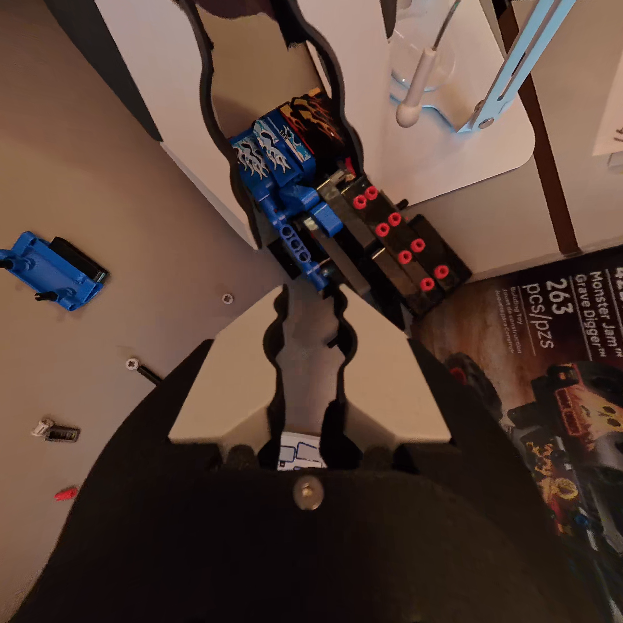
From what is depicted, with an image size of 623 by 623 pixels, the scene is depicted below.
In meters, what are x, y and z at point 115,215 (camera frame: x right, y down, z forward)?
(-0.140, -0.068, 0.187)

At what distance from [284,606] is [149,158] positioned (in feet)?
0.81

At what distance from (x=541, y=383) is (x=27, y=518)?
0.992ft

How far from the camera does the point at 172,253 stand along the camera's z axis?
0.19m

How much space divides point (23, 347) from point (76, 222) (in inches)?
3.55

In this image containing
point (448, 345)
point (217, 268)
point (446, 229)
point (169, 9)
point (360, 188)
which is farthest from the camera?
point (446, 229)

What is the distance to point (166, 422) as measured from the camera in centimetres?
6.5

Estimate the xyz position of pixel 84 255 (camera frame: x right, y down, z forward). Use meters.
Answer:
(-0.153, -0.038, 0.176)

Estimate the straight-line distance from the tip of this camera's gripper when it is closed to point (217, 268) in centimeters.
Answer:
8.3

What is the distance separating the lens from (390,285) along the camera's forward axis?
5.18 inches

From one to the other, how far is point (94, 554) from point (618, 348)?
14.7cm

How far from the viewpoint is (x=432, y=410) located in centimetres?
6.9

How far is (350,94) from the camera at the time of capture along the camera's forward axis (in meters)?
0.10

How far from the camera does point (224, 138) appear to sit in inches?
4.51

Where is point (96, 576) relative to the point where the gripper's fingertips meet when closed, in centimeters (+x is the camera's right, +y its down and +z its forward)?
(-3.3, 5.5, -11.3)

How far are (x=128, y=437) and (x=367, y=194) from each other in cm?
13.3

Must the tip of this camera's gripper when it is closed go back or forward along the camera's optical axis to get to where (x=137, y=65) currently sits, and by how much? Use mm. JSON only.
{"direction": "back", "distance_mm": 66}

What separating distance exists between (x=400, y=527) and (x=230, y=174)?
0.426 ft

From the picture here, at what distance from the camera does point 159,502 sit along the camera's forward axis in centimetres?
4.8

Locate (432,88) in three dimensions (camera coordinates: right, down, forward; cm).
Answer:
(10.0, -18.4, 21.6)

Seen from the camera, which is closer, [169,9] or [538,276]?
[169,9]

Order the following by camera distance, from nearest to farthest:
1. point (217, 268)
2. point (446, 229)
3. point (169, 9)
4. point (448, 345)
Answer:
point (169, 9), point (448, 345), point (217, 268), point (446, 229)

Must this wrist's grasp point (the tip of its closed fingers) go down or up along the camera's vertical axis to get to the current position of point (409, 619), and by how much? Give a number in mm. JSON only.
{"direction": "down", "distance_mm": 58}

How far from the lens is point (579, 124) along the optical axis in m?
0.25

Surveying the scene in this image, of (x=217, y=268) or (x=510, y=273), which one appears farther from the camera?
(x=217, y=268)

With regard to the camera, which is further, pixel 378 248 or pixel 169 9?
pixel 378 248

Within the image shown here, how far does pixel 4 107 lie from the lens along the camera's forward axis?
7.15 inches
